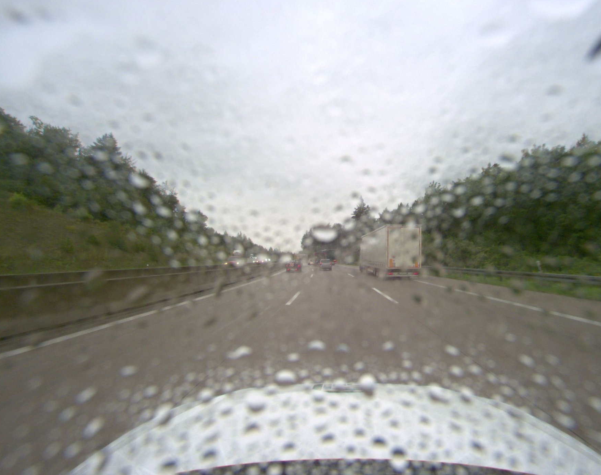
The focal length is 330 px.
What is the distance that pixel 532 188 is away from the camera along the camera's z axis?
33628 millimetres

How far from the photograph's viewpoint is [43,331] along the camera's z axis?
8.07m

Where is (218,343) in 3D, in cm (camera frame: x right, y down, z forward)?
(-148, 196, 626)

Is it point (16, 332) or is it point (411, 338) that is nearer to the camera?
point (411, 338)

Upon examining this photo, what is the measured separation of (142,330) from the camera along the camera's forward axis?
7.93 meters

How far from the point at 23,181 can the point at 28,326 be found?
7963 centimetres

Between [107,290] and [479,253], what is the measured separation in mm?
33755

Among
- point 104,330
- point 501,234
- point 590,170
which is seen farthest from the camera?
point 501,234

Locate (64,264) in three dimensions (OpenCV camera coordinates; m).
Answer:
(-26.70, 3.20, 41.26)

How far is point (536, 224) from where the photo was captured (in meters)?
33.1

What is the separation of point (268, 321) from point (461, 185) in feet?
194

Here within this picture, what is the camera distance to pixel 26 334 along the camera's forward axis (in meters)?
7.76

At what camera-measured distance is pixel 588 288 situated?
13248mm

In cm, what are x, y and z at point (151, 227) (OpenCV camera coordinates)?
(-3293, -204, 7939)

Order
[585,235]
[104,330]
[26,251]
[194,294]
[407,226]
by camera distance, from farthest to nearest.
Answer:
[26,251]
[585,235]
[407,226]
[194,294]
[104,330]

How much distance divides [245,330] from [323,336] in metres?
1.84

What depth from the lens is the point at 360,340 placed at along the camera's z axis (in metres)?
6.06

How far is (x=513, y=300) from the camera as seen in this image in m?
10.7

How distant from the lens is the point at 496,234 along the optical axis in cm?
4218

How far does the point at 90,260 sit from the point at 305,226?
28.8 metres

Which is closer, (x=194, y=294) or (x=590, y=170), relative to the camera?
(x=194, y=294)

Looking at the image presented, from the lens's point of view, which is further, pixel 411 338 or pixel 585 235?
pixel 585 235

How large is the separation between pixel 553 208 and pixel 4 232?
58598 mm
